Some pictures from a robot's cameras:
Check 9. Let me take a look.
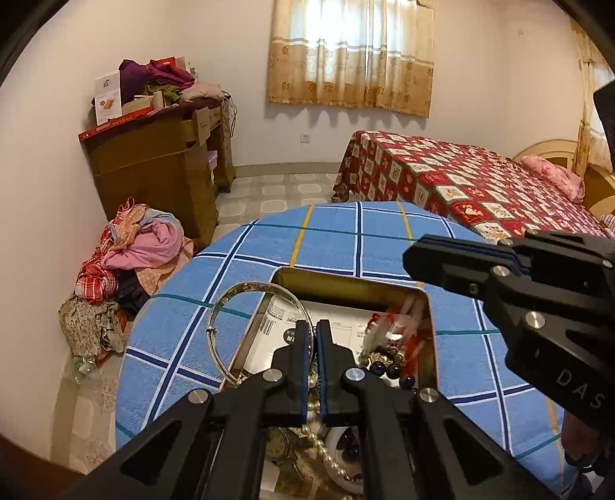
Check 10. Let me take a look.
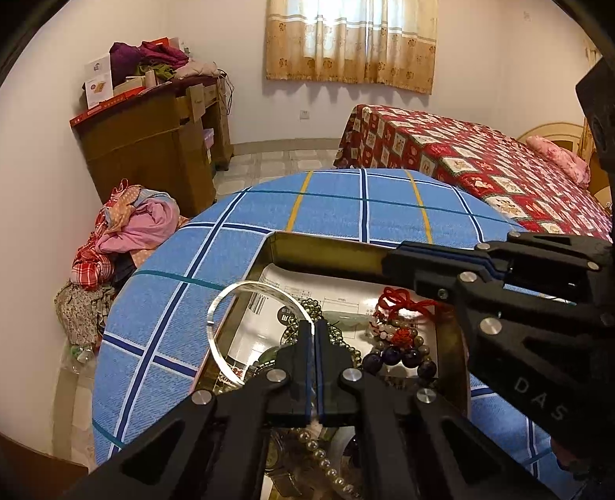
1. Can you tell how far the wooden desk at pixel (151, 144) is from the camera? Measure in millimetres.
about 806 mm
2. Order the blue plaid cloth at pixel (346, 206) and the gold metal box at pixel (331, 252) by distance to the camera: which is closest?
the gold metal box
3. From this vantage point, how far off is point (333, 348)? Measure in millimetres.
about 93 mm
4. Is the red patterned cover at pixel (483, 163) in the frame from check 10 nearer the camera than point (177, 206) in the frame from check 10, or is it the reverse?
the red patterned cover at pixel (483, 163) in the frame from check 10
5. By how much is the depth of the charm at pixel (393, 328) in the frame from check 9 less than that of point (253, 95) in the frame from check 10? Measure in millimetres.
1472 mm
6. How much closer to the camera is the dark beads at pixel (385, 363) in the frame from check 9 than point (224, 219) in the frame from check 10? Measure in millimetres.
85 mm
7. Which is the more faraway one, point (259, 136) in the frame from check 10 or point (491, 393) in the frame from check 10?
point (259, 136) in the frame from check 10
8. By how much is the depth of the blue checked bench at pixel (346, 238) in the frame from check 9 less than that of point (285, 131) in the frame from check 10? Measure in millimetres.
1632 mm
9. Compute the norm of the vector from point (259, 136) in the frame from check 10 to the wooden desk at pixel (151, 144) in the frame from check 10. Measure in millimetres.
about 1300 mm
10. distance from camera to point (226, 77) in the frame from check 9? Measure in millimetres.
about 1533 mm
